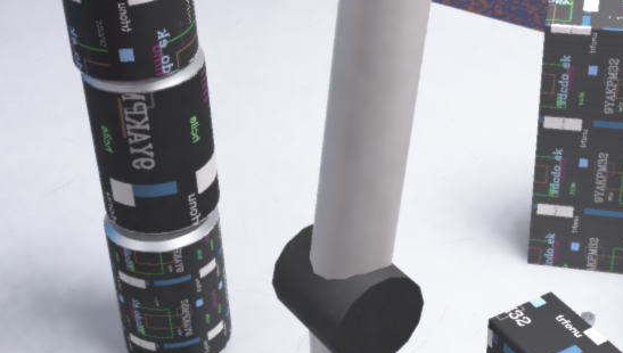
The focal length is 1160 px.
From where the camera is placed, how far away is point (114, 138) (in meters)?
0.683

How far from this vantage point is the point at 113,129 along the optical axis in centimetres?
68.0

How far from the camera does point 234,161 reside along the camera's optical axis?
99.0cm

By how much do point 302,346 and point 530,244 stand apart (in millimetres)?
186

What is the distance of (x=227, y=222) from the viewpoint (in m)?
0.918

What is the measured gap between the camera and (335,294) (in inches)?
23.33

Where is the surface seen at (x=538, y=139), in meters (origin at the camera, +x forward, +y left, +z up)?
(0.795, -0.156, 0.025)

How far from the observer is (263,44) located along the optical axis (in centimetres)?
116.1

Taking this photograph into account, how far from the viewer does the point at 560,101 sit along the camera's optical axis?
2.540 feet

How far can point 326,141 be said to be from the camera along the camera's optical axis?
57.3cm

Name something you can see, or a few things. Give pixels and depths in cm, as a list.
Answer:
- can (171,294): 73.9 cm

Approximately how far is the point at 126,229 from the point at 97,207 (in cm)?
22.7

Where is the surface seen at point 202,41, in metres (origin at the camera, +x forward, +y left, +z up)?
(1.173, 0.111, 0.137)
